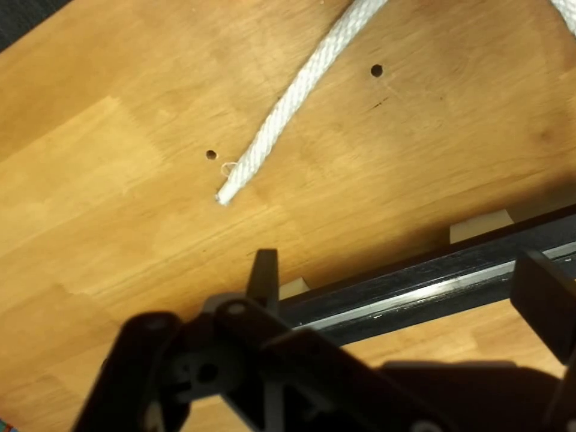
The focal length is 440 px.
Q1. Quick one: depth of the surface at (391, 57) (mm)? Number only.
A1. 335

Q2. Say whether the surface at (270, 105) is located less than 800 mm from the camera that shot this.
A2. Yes

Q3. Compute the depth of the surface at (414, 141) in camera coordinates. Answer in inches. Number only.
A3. 14.5

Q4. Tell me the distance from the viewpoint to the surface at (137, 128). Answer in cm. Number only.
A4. 39.2

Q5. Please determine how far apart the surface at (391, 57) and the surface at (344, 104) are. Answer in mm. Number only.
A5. 51

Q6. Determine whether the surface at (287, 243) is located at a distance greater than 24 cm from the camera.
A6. Yes

